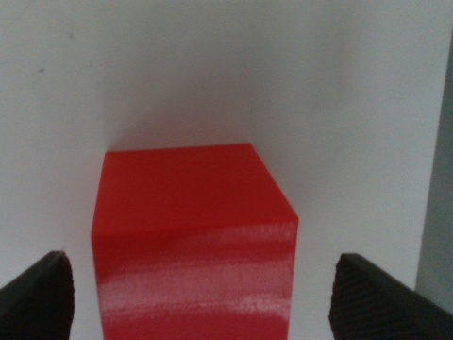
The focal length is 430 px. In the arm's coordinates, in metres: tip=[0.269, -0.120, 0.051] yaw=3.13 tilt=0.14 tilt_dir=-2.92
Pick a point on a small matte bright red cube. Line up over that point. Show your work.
Small matte bright red cube: at (192, 241)
Spot straight below the gripper: (201, 287)
Gap right in the picture ~ -0.004 m
Gap up in the picture ~ 0.022 m
Picture right, in the arm's axes = (cos(yaw), sin(yaw)) = (cos(3.13), sin(3.13)) = (-1.000, 0.012)
Picture up, in the arm's axes = (-sin(yaw), cos(yaw)) = (-0.012, -1.000)
Move = gap right * picture right + gap up * picture up = -0.004 * (-1.000, 0.012) + 0.022 * (-0.012, -1.000) = (0.004, -0.022) m
Goal = tip + move = (0.269, -0.120) + (0.004, -0.022) = (0.273, -0.142) m
Length of the move = sqrt(0.004**2 + (-0.022)**2) = 0.022 m
Lined up already (within 0.02 m)? 0.022 >= 0.02, so no
